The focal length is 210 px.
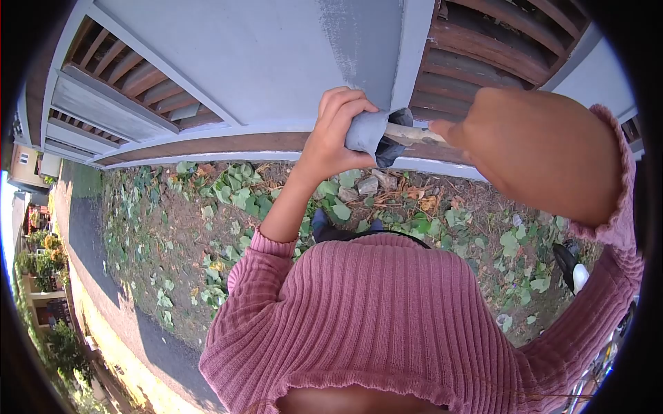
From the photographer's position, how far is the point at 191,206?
4.865 feet

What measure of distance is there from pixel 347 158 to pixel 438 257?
0.16 m

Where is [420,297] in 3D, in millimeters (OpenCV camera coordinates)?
(91, 86, 179)

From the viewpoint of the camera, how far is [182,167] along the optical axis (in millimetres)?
1401

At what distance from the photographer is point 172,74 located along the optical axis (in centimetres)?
38.2

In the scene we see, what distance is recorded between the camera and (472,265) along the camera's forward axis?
3.826 ft

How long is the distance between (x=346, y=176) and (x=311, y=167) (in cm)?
101.5

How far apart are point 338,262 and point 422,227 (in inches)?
44.84

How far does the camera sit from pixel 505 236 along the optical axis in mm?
1129

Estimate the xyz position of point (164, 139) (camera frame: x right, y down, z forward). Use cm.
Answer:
(-94.7, -40.6, 92.4)

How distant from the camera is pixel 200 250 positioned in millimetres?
1431

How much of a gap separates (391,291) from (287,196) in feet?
0.61

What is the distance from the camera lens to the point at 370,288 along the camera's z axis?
0.20m

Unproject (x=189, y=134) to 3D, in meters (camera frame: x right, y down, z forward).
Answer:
(-0.691, -0.374, 0.861)

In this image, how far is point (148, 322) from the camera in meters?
1.41

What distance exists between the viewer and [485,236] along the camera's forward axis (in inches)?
45.68

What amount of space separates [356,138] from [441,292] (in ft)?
0.60
